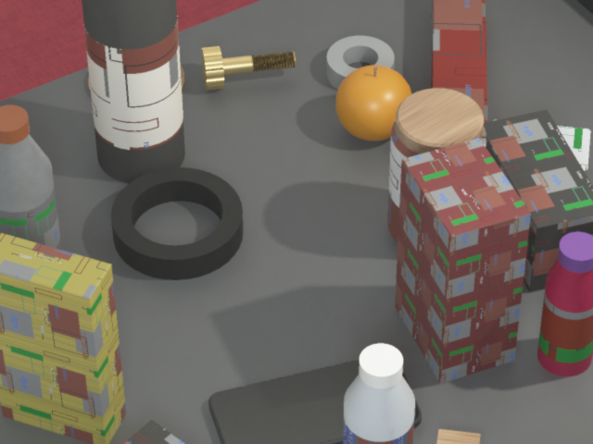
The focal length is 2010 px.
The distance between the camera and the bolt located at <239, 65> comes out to 179cm.
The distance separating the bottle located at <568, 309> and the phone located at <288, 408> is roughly 22cm.
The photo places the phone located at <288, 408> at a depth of 153cm.
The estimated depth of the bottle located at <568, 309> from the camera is 151cm.
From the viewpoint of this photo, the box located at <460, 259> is 147cm away.
